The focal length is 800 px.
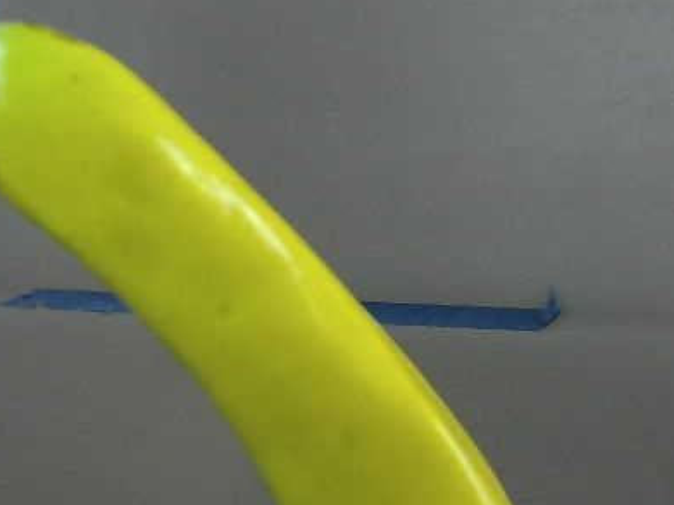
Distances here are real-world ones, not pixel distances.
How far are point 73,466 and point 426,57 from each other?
0.840 feet

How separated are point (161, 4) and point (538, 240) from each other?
0.236 metres

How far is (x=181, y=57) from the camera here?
0.418 metres

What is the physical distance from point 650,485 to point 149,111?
27.1 centimetres

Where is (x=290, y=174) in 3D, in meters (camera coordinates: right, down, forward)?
(-0.023, -0.038, 0.389)

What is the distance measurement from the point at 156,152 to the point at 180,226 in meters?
0.014

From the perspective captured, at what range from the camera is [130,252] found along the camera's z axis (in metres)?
0.136

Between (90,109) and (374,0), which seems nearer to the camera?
(90,109)

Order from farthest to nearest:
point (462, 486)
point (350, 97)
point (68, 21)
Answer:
point (68, 21) → point (350, 97) → point (462, 486)

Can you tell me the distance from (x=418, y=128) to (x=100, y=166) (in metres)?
0.262

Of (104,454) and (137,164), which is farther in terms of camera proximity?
(104,454)

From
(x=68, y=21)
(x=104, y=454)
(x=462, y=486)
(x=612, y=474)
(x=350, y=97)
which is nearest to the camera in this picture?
(x=462, y=486)

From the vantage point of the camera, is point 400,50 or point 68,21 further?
point 68,21

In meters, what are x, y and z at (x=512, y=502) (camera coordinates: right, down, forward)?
(0.074, 0.105, 0.332)

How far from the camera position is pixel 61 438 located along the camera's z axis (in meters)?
0.377

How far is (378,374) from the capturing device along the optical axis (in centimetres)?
13.0

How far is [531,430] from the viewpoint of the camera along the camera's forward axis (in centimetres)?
33.8

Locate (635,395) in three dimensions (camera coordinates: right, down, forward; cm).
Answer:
(12.6, 6.1, 33.3)

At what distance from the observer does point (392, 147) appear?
15.09 inches

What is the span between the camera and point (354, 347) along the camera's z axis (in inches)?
5.15

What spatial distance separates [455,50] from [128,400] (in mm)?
230

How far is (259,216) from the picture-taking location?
5.47 inches

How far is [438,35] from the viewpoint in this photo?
394 millimetres
